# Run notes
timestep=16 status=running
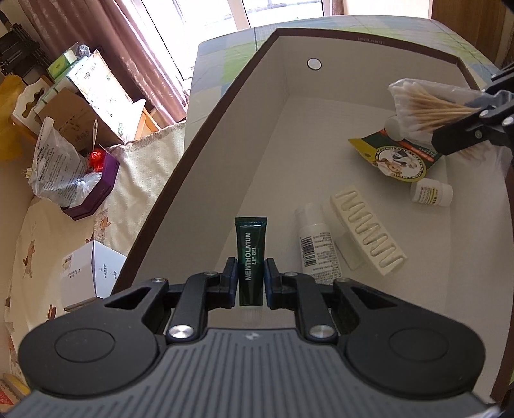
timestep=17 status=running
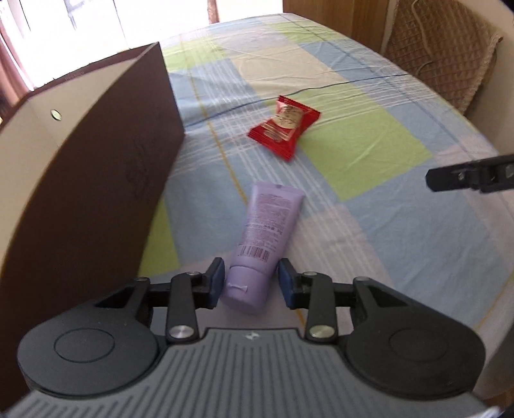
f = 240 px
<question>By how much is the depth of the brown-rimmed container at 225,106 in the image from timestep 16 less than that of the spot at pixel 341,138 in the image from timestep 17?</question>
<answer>5.2 cm</answer>
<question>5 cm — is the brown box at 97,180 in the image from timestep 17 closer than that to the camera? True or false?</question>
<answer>false</answer>
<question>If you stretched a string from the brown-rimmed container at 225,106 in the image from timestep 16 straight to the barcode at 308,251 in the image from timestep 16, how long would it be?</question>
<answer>14.6 cm</answer>
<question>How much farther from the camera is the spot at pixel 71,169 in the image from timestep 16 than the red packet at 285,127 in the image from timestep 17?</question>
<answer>53.0 cm</answer>
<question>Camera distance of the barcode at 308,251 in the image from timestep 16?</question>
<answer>20.4 cm</answer>
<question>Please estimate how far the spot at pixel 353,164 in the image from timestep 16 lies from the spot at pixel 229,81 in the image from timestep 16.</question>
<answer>28.5 cm</answer>
